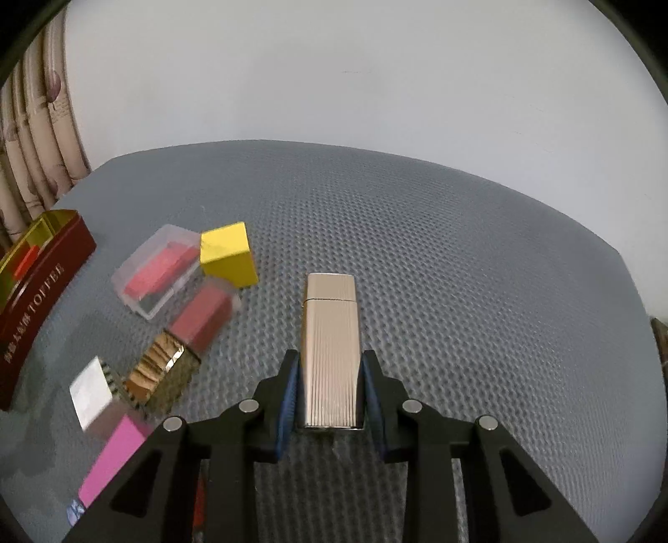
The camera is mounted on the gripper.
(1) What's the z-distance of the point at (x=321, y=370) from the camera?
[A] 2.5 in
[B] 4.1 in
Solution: B
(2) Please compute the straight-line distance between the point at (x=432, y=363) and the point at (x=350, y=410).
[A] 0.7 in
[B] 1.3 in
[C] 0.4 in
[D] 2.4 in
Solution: D
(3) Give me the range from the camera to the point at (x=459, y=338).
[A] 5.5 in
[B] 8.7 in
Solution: A
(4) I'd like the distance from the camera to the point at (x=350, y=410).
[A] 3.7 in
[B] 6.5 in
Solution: A
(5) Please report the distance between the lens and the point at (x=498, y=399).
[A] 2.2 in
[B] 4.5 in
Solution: B
